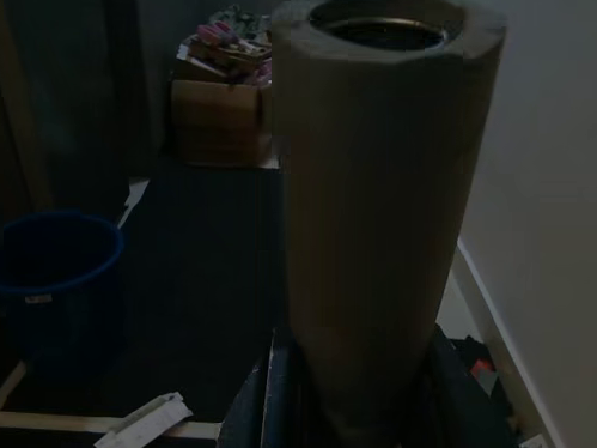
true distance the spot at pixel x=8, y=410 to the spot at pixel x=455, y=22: 101.8cm
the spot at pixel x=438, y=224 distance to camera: 6.2cm
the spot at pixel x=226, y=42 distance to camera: 177.1cm
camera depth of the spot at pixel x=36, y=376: 92.5cm
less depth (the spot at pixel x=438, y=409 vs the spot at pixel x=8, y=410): the spot at pixel x=438, y=409
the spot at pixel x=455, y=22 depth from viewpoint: 6.8cm
